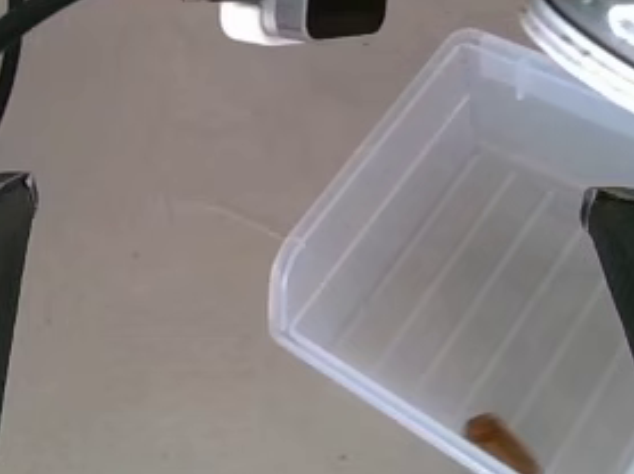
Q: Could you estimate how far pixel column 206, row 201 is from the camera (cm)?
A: Around 30.7 centimeters.
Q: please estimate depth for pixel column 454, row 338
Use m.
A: Around 0.268 meters.
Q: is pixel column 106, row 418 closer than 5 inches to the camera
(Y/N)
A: N.
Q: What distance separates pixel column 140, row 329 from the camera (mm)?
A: Around 287 millimeters.
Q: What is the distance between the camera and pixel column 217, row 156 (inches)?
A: Around 12.4 inches.
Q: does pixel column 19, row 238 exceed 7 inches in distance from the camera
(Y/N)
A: N.
